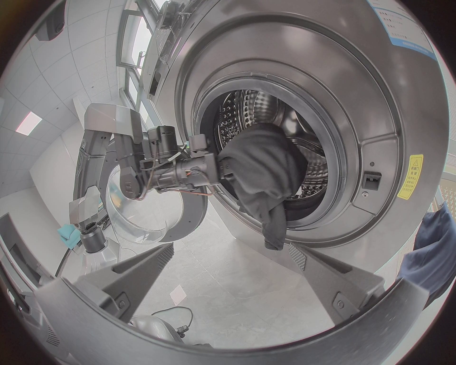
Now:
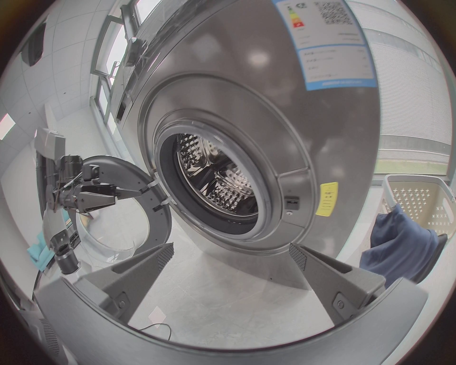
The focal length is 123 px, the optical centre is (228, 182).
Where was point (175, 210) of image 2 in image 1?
[212, 191]
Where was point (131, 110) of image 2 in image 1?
[168, 78]
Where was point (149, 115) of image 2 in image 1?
[190, 78]
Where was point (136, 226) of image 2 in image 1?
[169, 206]
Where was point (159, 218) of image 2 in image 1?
[195, 199]
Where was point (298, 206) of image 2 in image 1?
[377, 186]
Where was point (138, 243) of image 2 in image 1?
[170, 224]
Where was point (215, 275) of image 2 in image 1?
[246, 264]
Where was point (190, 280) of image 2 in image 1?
[219, 266]
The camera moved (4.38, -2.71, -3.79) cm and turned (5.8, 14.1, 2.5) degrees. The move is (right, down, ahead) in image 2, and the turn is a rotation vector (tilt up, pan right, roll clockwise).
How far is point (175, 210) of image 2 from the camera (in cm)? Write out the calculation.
Match in image 1: (212, 191)
Lens distortion: small
With the camera's turn undone = (212, 191) rotated by (-5.8, -14.1, -2.5) degrees = (180, 206)
Shift in x = 180 - 175 = 5 px, too small to triangulate
Estimated depth ~ 44.1 cm
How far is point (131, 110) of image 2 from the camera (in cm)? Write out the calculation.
Match in image 1: (168, 78)
Lens distortion: too large to triangulate
Estimated depth ~ 22.5 cm
